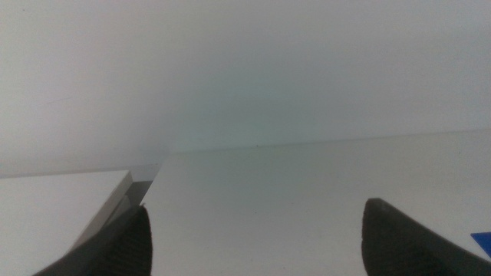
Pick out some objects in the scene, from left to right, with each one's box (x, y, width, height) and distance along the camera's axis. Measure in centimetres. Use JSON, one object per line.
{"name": "white cabinet", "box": [0, 171, 133, 105], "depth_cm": 50.8}
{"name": "white cabinet", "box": [143, 130, 348, 146], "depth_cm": 46.3}

